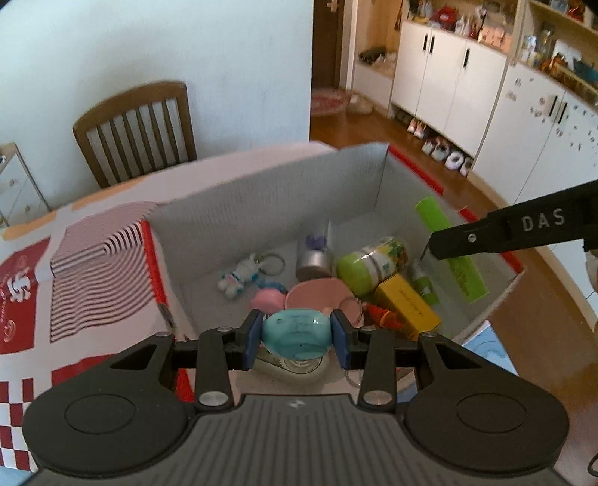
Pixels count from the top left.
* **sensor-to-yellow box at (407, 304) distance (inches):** 10.0
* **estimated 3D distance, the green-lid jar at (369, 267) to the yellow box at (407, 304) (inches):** 2.1
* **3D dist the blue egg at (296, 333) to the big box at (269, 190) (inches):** 6.9
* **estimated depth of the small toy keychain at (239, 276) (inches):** 11.6
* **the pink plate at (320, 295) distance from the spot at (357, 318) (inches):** 1.7
